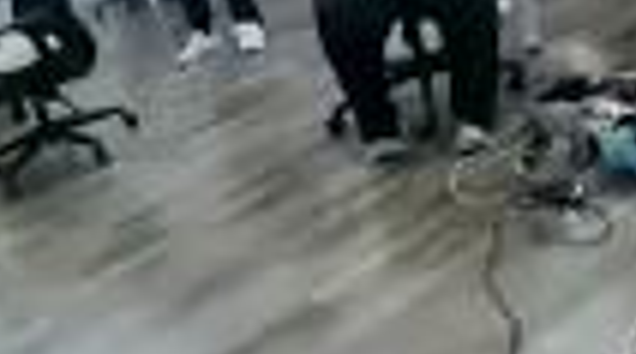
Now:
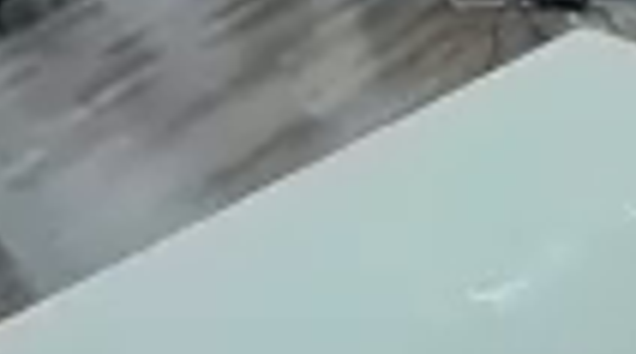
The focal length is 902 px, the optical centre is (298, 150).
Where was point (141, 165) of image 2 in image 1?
[147, 342]
